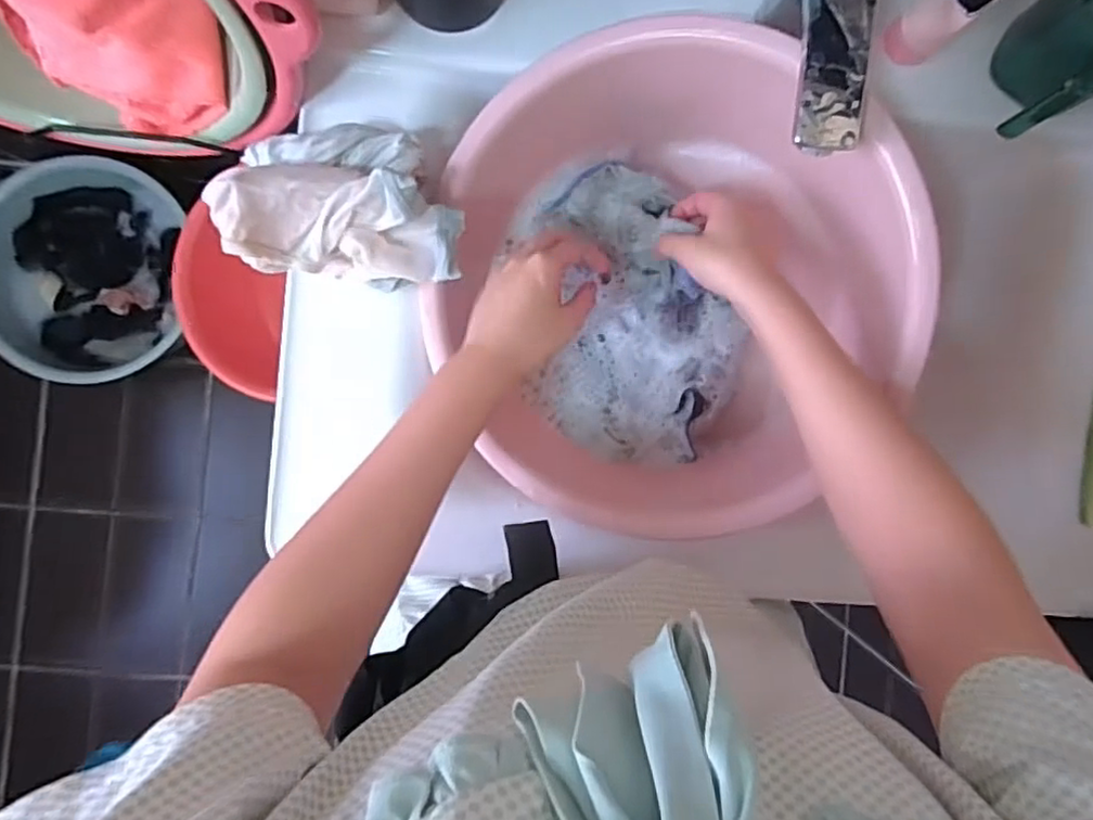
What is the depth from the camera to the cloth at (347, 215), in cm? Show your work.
Edges: (202, 199), (462, 217)
Actual span parallel to the image plane ≈ 17.6 cm
Span in pixels = √((462 − 202)² + (217 − 199)²) = 261 px
Focal length ≈ 670 px
Distance = focal length × actual span ÷ span in pixels = 670 × 17.6 ÷ 261 = 45.2 cm
